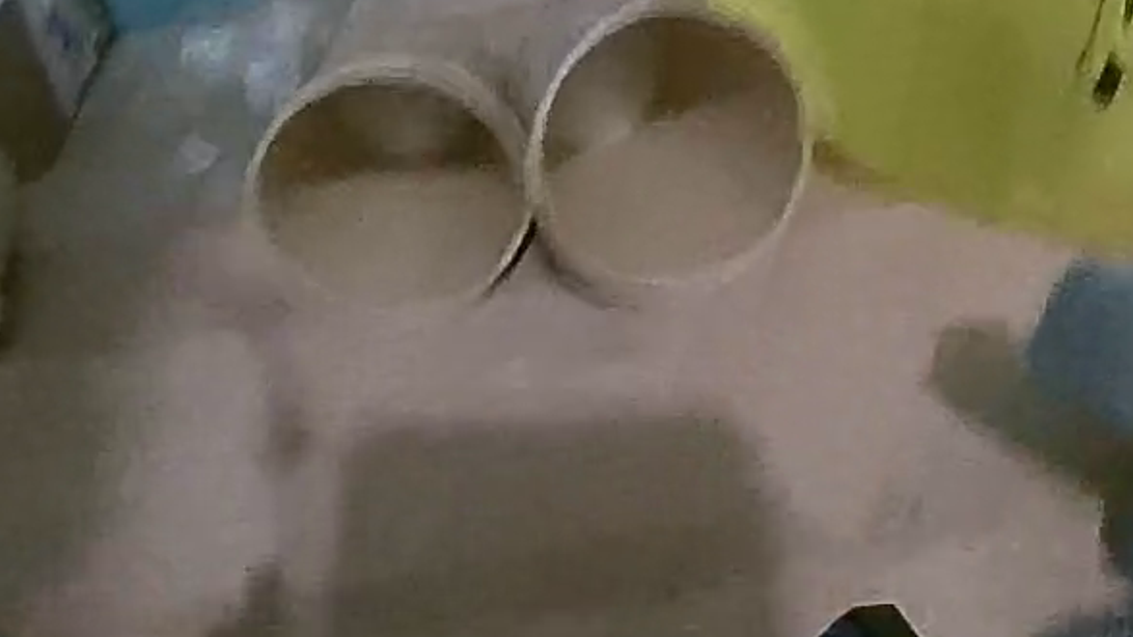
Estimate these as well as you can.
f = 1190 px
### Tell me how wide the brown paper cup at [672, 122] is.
7.2 cm

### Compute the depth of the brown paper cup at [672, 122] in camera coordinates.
30.2 cm

